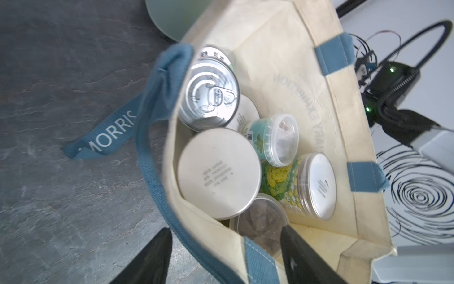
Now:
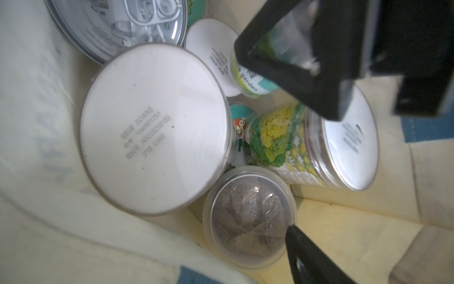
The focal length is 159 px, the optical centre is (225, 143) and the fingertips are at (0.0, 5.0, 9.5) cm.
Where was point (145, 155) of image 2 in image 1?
[215, 186]
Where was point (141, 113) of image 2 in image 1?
[216, 163]
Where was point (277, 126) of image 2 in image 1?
[280, 174]
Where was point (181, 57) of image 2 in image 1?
[239, 138]
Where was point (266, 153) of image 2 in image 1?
[270, 190]
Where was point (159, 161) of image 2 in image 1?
[222, 190]
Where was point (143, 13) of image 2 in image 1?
[216, 101]
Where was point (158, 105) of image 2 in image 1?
[225, 161]
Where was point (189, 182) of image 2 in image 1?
[239, 203]
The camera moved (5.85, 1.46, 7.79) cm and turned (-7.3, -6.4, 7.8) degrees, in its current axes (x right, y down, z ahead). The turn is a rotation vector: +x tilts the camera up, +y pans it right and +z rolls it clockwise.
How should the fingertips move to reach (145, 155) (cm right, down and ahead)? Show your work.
In image 1: (215, 186)
Lens distortion: small
With the camera's turn undone = (215, 186) rotated by (7.3, 6.4, -7.8) degrees = (237, 165)
Shift in x = 237 - 145 = 92 px
Pixels from centre = 237 - 225 = 12 px
Depth = (focal length * move right - pixels from centre * move ahead) / shift = (159 * 5.85 - 12 * 7.79) / 92 = (930.15 - 93.48) / 92 = 836.67 / 92 = 9.1 cm
Right of the camera = (x - centre x) * depth / focal length = (145 - 225) * 9.1 / 159 = -4.6 cm
Down from the camera = (y - centre y) * depth / focal length = (155 - 143) * 9.1 / 159 = 0.7 cm
Offset = (right, down, depth) - fingertips = (-4.6, 0.7, 9.1) - (0.0, 5.0, 9.5) = (-4.6, -4.3, -0.4) cm
Is that point where the fingertips would close? no
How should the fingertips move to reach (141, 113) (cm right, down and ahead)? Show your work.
In image 1: (216, 163)
Lens distortion: small
With the camera's turn undone = (216, 163) rotated by (7.3, 6.4, -7.8) degrees = (235, 143)
Shift in x = 235 - 141 = 94 px
Pixels from centre = 235 - 225 = 10 px
Depth = (focal length * move right - pixels from centre * move ahead) / shift = (159 * 5.85 - 10 * 7.79) / 94 = (930.15 - 77.9) / 94 = 852.25 / 94 = 9.1 cm
Right of the camera = (x - centre x) * depth / focal length = (141 - 225) * 9.1 / 159 = -4.8 cm
Down from the camera = (y - centre y) * depth / focal length = (113 - 143) * 9.1 / 159 = -1.7 cm
Offset = (right, down, depth) - fingertips = (-4.8, -1.7, 9.1) - (0.0, 5.0, 9.5) = (-4.8, -6.7, -0.4) cm
Is that point where the fingertips would close? no
